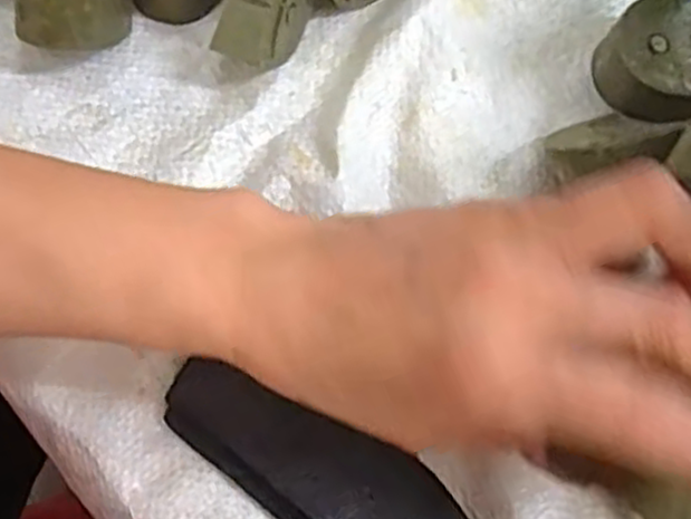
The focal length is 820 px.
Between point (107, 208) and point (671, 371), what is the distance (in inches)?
6.08

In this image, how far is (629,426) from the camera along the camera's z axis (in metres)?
0.20

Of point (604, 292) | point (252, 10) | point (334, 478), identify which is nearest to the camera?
point (604, 292)

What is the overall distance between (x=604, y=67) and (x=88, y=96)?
0.21 m

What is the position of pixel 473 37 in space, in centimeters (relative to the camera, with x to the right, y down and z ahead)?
(5.0, -8.9, 34.3)

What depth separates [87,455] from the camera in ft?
0.94

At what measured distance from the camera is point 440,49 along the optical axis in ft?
1.11

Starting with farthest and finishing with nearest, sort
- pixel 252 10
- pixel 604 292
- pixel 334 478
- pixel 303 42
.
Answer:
pixel 303 42
pixel 252 10
pixel 334 478
pixel 604 292

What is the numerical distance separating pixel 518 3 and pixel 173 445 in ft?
0.74

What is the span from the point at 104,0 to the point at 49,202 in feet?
0.41

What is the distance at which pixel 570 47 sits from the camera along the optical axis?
360 mm

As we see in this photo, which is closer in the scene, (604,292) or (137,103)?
(604,292)

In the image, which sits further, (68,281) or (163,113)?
(163,113)

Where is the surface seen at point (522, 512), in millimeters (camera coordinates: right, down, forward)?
(59, 85, 282)

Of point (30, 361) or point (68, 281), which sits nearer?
point (68, 281)

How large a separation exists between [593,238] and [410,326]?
0.05 meters

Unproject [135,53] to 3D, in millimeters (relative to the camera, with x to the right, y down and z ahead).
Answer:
(-90, -89, 347)

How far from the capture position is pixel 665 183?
8.68 inches

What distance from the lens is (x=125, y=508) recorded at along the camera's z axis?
0.28m

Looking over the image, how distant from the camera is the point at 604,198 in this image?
0.22m

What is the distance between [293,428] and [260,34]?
0.496 ft

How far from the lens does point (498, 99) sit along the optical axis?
1.125 feet

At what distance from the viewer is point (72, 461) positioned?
0.951ft
